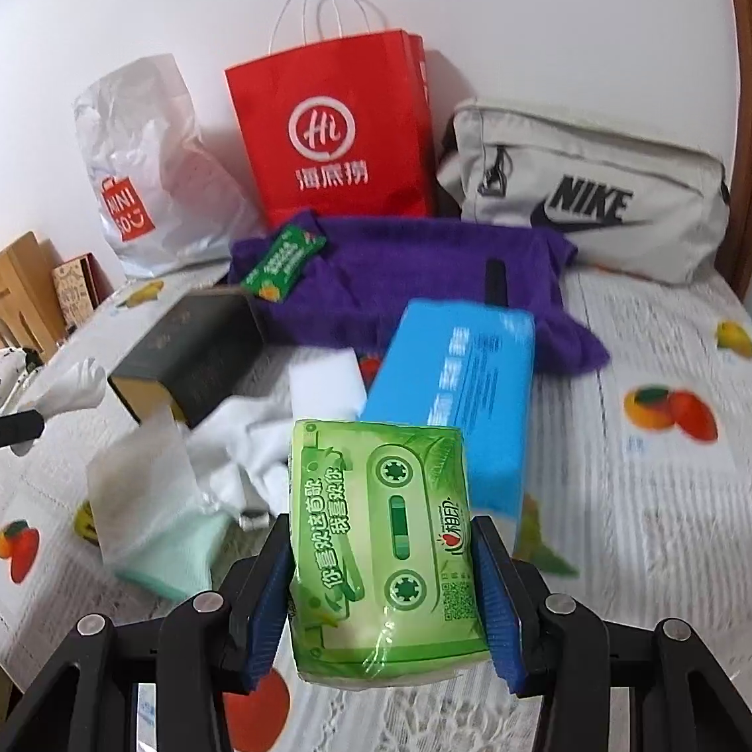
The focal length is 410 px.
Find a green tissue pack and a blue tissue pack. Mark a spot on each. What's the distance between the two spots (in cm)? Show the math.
Green tissue pack: at (381, 608), depth ≈ 8.9 cm
Blue tissue pack: at (459, 363), depth ≈ 22.1 cm
Gap in the image plane ≈ 8.7 cm
Depth gap = 22.1 - 8.9 = 13.2 cm
Total distance = √(gap in the image plane² + depth gap²) = √(8.7² + 13.2²) = 15.8 cm
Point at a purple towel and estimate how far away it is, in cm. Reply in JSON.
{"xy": [352, 294], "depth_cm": 38.8}
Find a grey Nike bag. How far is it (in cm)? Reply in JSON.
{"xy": [643, 205], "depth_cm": 32.9}
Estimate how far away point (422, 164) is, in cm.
42.3
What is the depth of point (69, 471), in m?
0.285
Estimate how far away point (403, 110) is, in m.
0.367
